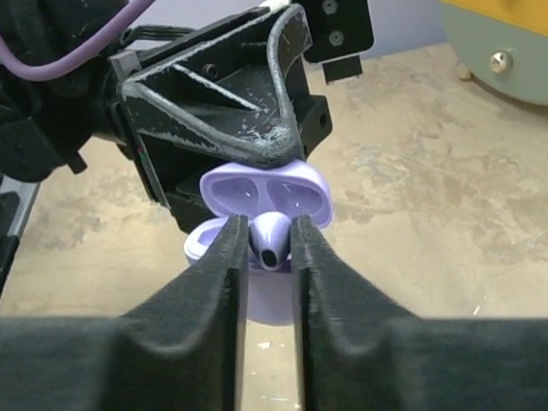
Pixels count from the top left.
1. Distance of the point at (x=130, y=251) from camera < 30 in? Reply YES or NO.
YES
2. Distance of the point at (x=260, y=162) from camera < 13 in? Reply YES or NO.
YES
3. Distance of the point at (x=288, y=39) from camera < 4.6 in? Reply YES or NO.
NO
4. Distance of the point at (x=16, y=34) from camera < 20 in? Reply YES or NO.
YES
